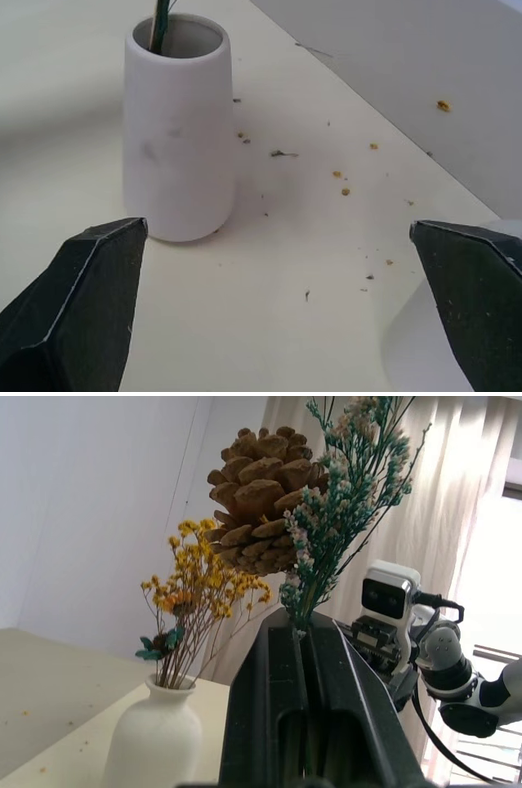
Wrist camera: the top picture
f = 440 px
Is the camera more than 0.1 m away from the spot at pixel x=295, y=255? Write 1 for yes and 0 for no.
1
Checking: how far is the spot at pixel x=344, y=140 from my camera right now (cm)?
Estimated at 42.1 cm.
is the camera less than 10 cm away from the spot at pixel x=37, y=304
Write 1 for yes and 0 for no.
1
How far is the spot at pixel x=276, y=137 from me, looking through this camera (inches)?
I'd say 16.0 in.
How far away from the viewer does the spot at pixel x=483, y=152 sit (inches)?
I'd estimate 17.4 in.
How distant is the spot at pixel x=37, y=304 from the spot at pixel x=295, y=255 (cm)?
Around 26.7 cm.
